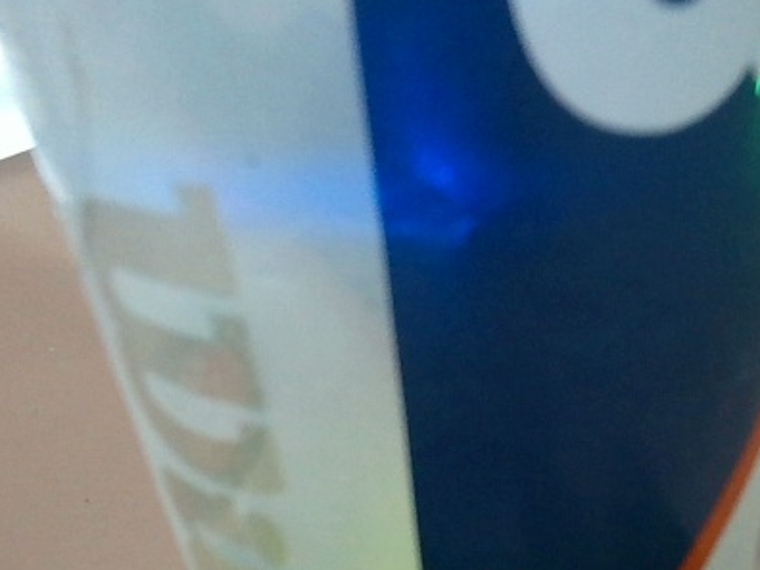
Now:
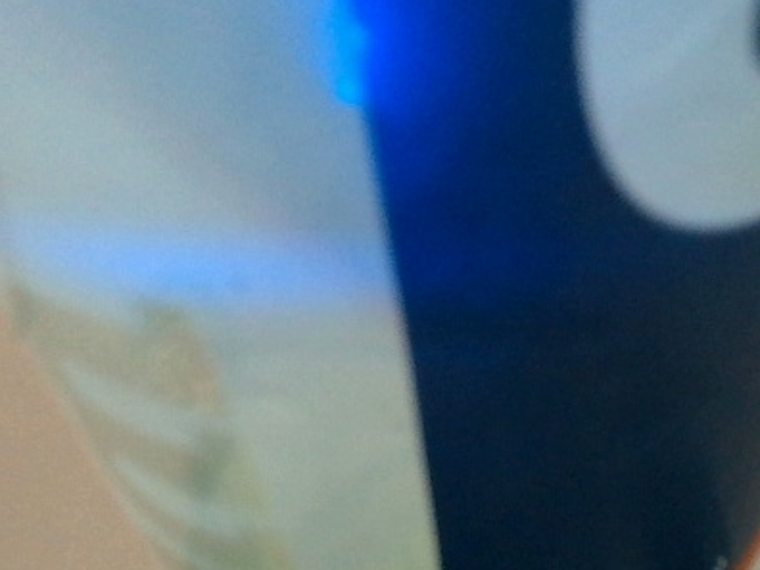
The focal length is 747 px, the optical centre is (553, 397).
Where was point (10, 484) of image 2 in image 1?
[7, 553]
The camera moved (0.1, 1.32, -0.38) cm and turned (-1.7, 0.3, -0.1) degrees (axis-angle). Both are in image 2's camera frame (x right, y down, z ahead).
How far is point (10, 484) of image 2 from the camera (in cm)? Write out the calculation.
Match in image 1: (7, 553)
Lens distortion: small
With the camera's turn undone = (7, 553) rotated by (1.7, -0.3, 0.1) degrees = (4, 530)
Shift in y = 530 - 484 = 46 px
Pixels from centre = 530 - 397 = 133 px
Depth = (focal length * move down - pixels from centre * move ahead) / shift = (747 * 1.32 - 133 * (-0.38)) / 46 = (986.04 - (-50.54)) / 46 = 1036.58 / 46 = 22.5 cm
